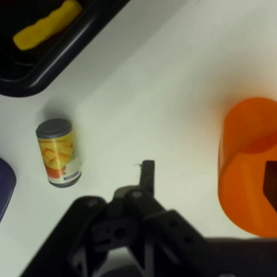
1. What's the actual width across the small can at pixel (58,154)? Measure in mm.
26
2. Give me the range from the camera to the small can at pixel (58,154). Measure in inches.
8.7
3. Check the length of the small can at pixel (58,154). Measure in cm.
5.7
